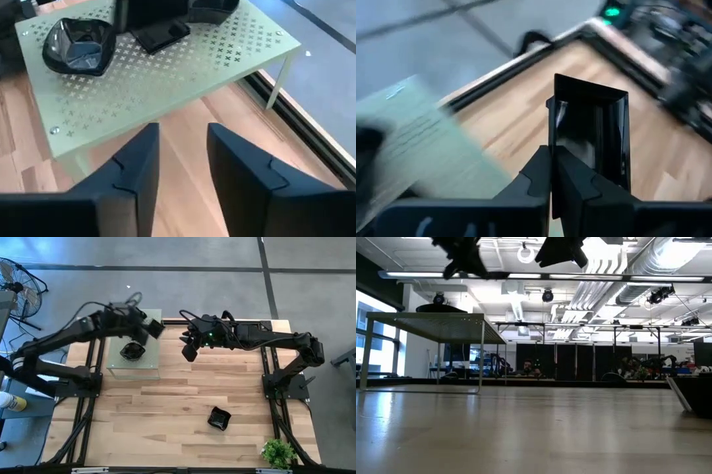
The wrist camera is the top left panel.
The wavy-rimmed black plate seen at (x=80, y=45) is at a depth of 32.7 cm.
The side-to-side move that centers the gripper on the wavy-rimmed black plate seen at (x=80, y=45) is 10.8 cm left.
